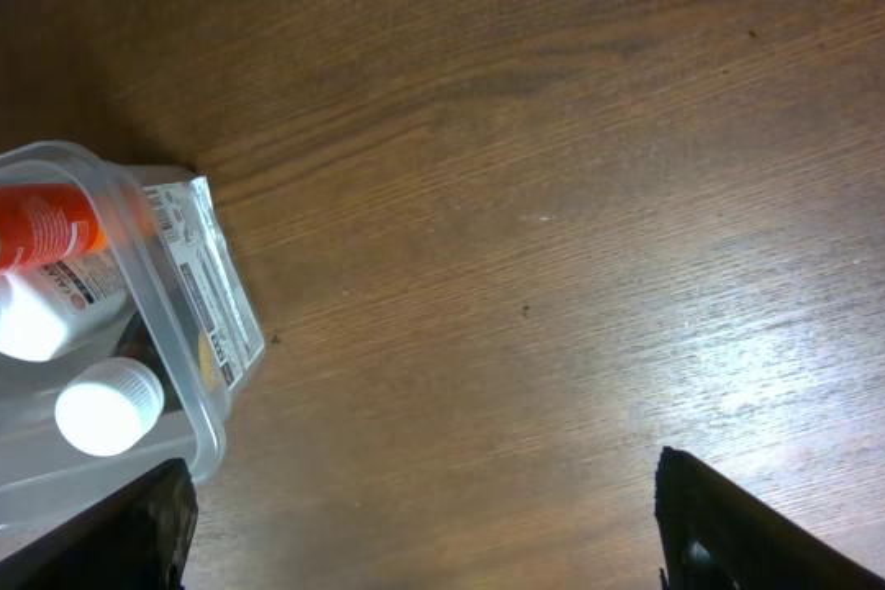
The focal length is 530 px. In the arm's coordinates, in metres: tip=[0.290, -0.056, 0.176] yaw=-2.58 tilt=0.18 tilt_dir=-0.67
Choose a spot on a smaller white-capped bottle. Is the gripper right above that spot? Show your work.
Smaller white-capped bottle: pixel (35, 312)
Where the gripper would land: (427, 268)
Offset right in the picture ≈ -0.133 m
Offset up in the picture ≈ 0.005 m (measured in the arm's xy plane; from this camera angle, the point appears below the landing spot)
Picture right, in the arm's axes = (cos(yaw), sin(yaw)) = (cos(-2.58), sin(-2.58)) = (-0.846, -0.533)
Picture up, in the arm's axes = (-sin(yaw), cos(yaw)) = (0.533, -0.846)
Move = offset right * picture right + offset up * picture up = -0.133 * (-0.846, -0.533) + 0.005 * (0.533, -0.846) = (0.115, 0.067) m
Target = tip + move = (0.290, -0.056) + (0.115, 0.067) = (0.405, 0.011) m
Length of the move = sqrt(0.115^2 + 0.067^2) = 0.133 m
Lined up (within 0.02 m)? 0.133 >= 0.02, so no
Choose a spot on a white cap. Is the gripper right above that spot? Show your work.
White cap: pixel (110, 400)
Where the gripper would land: (427, 268)
Offset right in the picture ≈ -0.102 m
Offset up in the picture ≈ -0.022 m
Picture right, in the arm's axes = (cos(yaw), sin(yaw)) = (cos(-2.58), sin(-2.58)) = (-0.846, -0.533)
Picture up, in the arm's axes = (-sin(yaw), cos(yaw)) = (0.533, -0.846)
Move = offset right * picture right + offset up * picture up = -0.102 * (-0.846, -0.533) + (-0.022) * (0.533, -0.846) = (0.075, 0.073) m
Target = tip + move = (0.290, -0.056) + (0.075, 0.073) = (0.365, 0.017) m
Length of the move = sqrt(0.075^2 + 0.073^2) = 0.105 m
Lined up (within 0.02 m)? 0.105 >= 0.02, so no
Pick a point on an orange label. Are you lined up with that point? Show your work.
Orange label: pixel (41, 213)
Where the gripper would land: (427, 268)
Offset right in the picture ≈ -0.121 m
Offset up in the picture ≈ 0.039 m
Picture right, in the arm's axes = (cos(yaw), sin(yaw)) = (cos(-2.58), sin(-2.58)) = (-0.846, -0.533)
Picture up, in the arm's axes = (-sin(yaw), cos(yaw)) = (0.533, -0.846)
Move = offset right * picture right + offset up * picture up = -0.121 * (-0.846, -0.533) + 0.039 * (0.533, -0.846) = (0.123, 0.031) m
Target = tip + move = (0.290, -0.056) + (0.123, 0.031) = (0.413, -0.025) m
Length of the move = sqrt(0.123^2 + 0.031^2) = 0.127 m
Lined up (within 0.02 m)? 0.127 >= 0.02, so no
